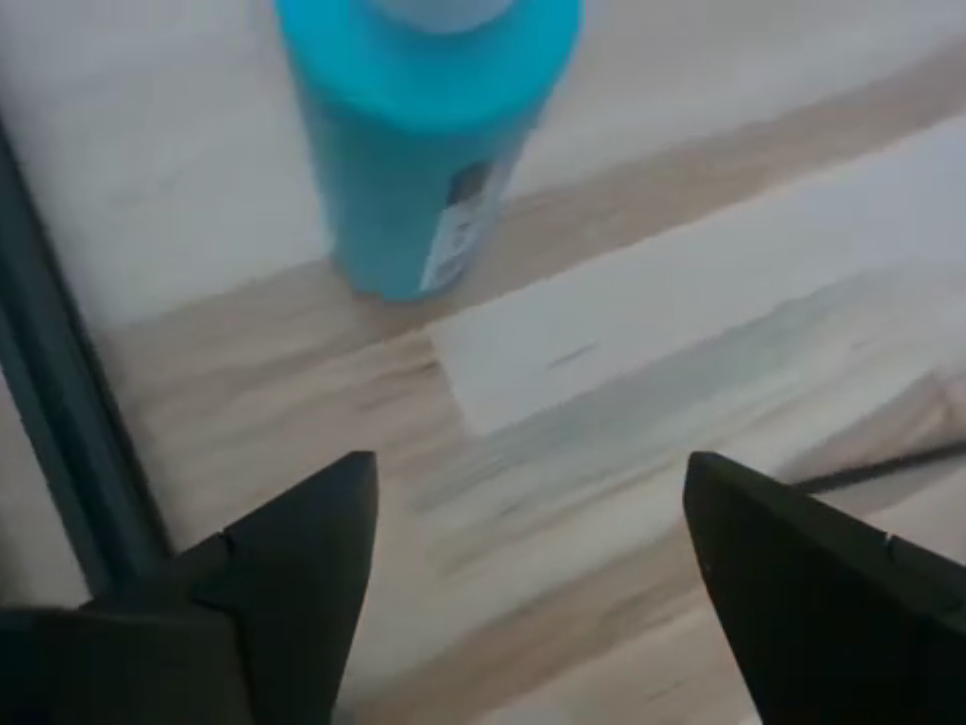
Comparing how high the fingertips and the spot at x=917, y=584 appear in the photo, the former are higher.
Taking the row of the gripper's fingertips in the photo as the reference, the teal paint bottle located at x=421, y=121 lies above it.
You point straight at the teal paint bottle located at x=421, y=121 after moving 1 in to the left and 2 in up.
